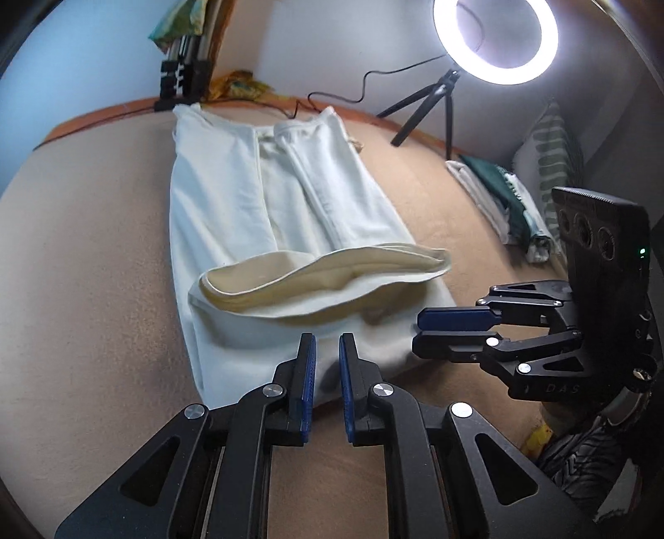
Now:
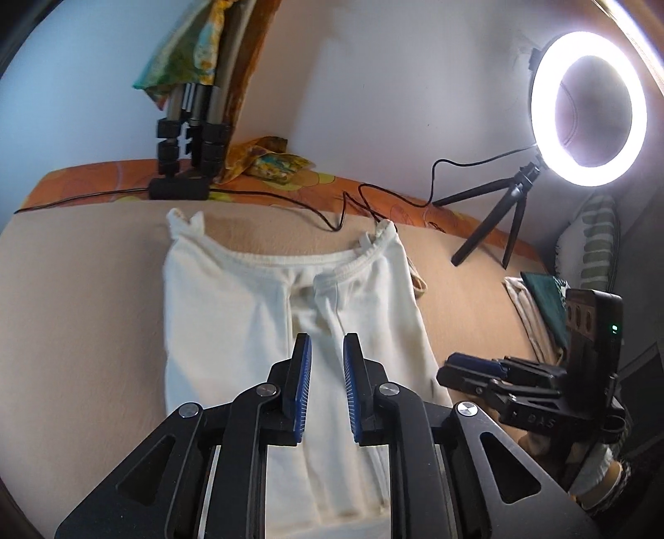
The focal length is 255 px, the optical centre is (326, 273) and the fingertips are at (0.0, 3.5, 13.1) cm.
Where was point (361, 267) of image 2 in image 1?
[306, 124]
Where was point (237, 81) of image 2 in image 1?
[217, 33]
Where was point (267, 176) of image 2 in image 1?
[239, 96]
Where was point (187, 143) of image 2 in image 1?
[180, 79]
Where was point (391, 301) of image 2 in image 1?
[331, 143]
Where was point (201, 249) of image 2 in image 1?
[200, 115]
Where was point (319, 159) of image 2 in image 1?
[277, 84]
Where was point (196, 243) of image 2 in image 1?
[196, 112]
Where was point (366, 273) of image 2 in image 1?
[309, 128]
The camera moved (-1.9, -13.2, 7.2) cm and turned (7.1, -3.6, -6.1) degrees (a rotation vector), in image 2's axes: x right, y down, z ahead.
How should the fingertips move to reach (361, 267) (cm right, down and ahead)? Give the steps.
Same point in image 1: (306, 124)
Lens distortion: too large to triangulate
Depth by eye ≈ 20.4 cm
Right of the camera = (x − centre x) × depth / focal length = (361 − 326) × 20.4 / 255 = 2.8 cm
Down from the camera = (y − centre y) × depth / focal length = (267 − 273) × 20.4 / 255 = -0.5 cm
From the fingertips = (right, down, depth) − fingertips = (2.8, -0.5, 20.4) − (0.0, 3.5, 13.1) = (2.8, -4.0, 7.3) cm
Is that point where the fingertips would close? no
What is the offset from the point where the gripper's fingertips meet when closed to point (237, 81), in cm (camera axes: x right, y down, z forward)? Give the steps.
Same point in image 1: (217, 33)
Lens distortion: too large to triangulate
Depth by eye ≈ 16.5 cm
Right of the camera ≈ -7.8 cm
Down from the camera ≈ -16.9 cm
From the fingertips = (right, down, depth) − fingertips = (-7.8, -16.9, 16.5) − (0.0, 3.5, 13.1) = (-7.8, -20.4, 3.4) cm
Is that point where the fingertips would close? no
